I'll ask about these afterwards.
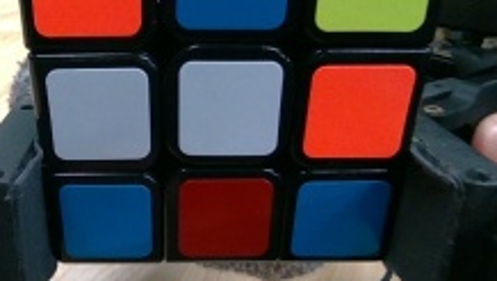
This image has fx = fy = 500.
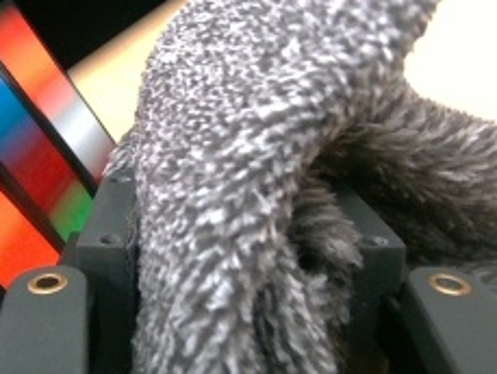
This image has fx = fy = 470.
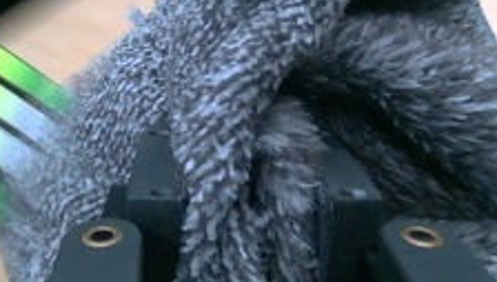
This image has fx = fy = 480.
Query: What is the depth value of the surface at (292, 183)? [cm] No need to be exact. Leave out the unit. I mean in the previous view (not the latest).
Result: 7
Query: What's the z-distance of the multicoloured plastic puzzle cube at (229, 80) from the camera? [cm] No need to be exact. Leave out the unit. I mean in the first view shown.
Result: 8
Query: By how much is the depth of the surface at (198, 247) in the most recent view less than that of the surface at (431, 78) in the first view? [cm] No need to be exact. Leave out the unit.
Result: 12
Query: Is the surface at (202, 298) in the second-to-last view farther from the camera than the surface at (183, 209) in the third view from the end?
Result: no
